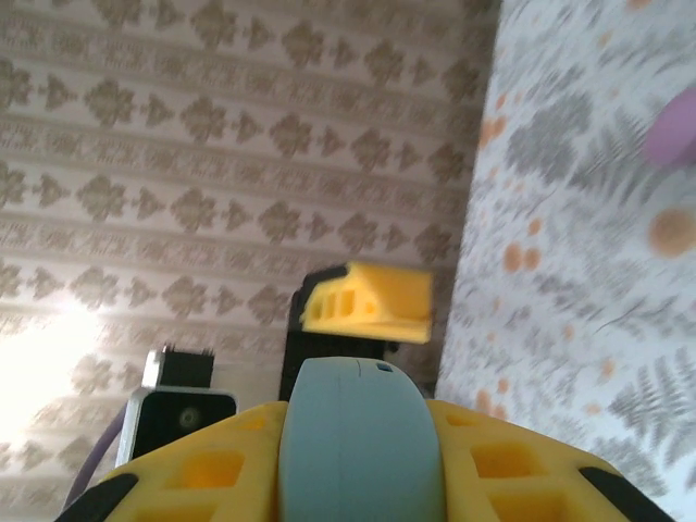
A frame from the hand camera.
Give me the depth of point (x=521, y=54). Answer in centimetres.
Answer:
58.2
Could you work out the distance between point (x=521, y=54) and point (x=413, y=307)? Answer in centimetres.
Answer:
56.7
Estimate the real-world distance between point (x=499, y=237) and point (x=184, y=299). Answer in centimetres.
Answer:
49.7
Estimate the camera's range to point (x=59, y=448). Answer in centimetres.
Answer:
68.3
